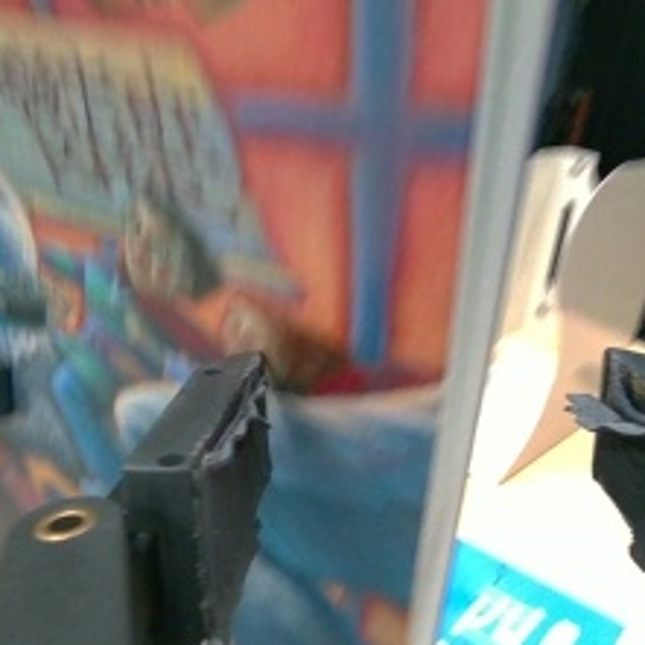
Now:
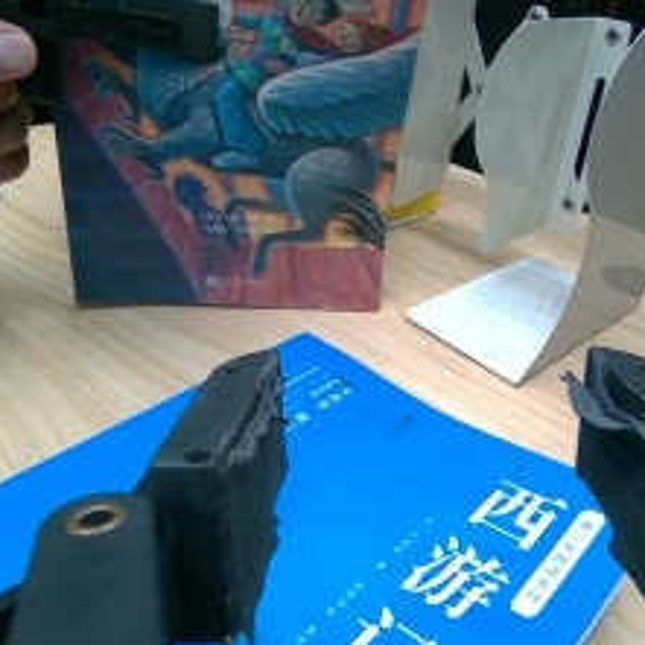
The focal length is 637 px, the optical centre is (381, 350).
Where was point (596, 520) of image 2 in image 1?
[572, 631]
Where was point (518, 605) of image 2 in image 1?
out of view
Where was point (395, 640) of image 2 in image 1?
out of view
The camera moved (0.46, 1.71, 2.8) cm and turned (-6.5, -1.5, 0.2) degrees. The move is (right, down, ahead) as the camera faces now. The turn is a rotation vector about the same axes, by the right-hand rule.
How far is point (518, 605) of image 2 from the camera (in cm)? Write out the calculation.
Match in image 1: out of view, so can't triangulate
Depth by eye ≈ 17.6 cm
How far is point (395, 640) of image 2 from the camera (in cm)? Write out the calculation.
Match in image 1: out of view, so can't triangulate
Depth by eye ≈ 17.0 cm
